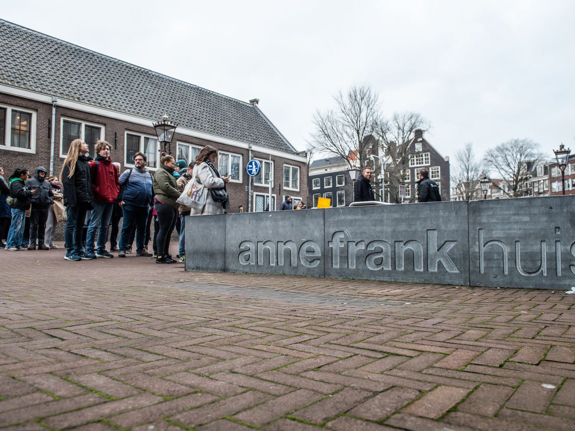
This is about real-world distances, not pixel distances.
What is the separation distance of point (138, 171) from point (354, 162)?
80.9 feet

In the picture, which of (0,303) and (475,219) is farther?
(475,219)

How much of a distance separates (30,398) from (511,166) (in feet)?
171

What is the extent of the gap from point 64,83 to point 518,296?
20.6m

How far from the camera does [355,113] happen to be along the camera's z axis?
33428 millimetres

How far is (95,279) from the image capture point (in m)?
5.62

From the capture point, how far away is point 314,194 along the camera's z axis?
5713 cm

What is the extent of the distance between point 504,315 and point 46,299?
3.76 metres

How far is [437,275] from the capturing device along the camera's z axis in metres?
5.33

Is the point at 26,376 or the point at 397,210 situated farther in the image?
the point at 397,210

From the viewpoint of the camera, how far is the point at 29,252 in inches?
383

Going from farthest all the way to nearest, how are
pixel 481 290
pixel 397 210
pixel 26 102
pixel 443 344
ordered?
pixel 26 102
pixel 397 210
pixel 481 290
pixel 443 344

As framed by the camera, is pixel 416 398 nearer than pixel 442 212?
Yes

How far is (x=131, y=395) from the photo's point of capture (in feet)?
5.55

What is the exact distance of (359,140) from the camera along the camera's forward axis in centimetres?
3343

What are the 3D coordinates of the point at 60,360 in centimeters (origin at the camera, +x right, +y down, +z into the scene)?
(-107, 69, 212)

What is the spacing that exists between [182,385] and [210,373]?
178 millimetres

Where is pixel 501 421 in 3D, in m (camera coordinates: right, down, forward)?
(0.71, 0.68, 1.50)

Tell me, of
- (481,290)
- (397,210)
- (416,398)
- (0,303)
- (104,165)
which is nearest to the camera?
(416,398)

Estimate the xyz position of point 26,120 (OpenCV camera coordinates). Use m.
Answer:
(-10.35, -3.79, 17.83)

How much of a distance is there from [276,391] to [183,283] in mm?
3911

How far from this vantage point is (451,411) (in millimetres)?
1586

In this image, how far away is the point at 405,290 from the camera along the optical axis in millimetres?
4884
